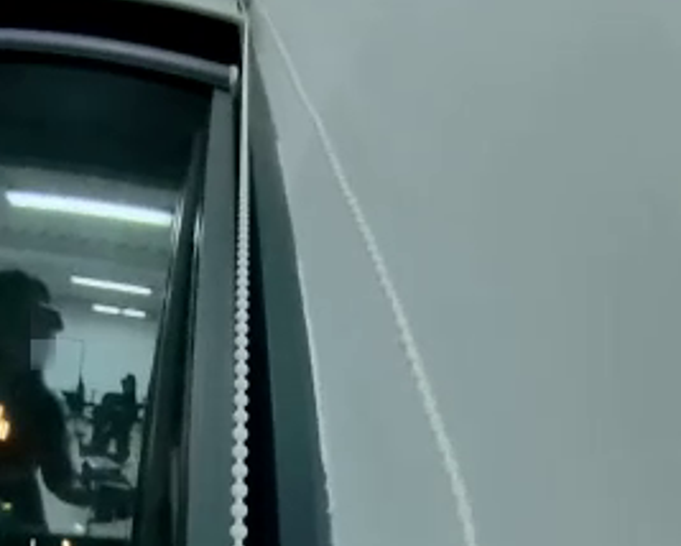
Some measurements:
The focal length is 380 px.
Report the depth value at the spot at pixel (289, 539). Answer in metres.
0.146 m
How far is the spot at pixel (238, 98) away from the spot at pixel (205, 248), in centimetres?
34.0 cm
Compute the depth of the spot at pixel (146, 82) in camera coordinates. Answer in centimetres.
57.3 cm
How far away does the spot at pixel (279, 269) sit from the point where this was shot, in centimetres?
27.8 cm
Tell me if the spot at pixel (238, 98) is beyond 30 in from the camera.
no
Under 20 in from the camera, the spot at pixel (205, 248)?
yes
